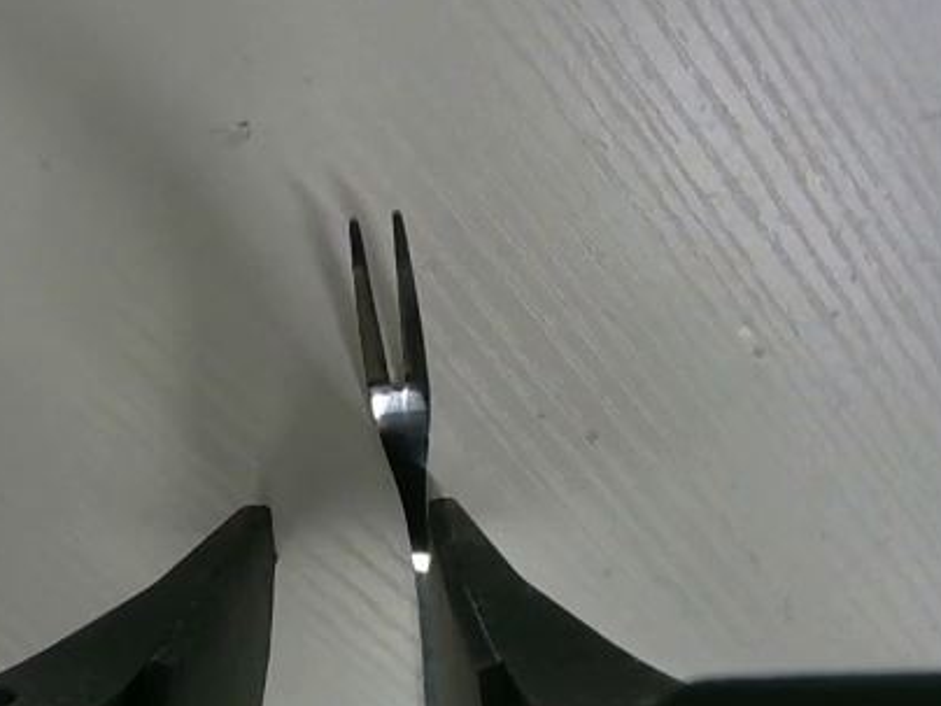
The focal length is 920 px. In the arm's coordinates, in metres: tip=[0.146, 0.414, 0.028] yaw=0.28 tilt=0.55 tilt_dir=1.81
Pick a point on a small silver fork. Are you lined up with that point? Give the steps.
Small silver fork: at (401, 411)
Spot straight below the gripper: (349, 514)
Error right in the image ≈ 0.008 m
Error up in the image ≈ 0.018 m
Image right, in the arm's axes = (cos(yaw), sin(yaw)) = (cos(0.28), sin(0.28)) = (0.961, 0.276)
Image up, in the arm's axes = (-sin(yaw), cos(yaw)) = (-0.276, 0.961)
Move = error right × image right + error up × image up = 0.008 × (0.961, 0.276) + 0.018 × (-0.276, 0.961) = (0.003, 0.020) m
Target = tip + move = (0.146, 0.414) + (0.003, 0.020) = (0.149, 0.434) m
Distance to move = √(0.003² + 0.020²) = 0.02022 m
Lined up (within 0.02 m)? 0.02022 ≥ 0.02, so no
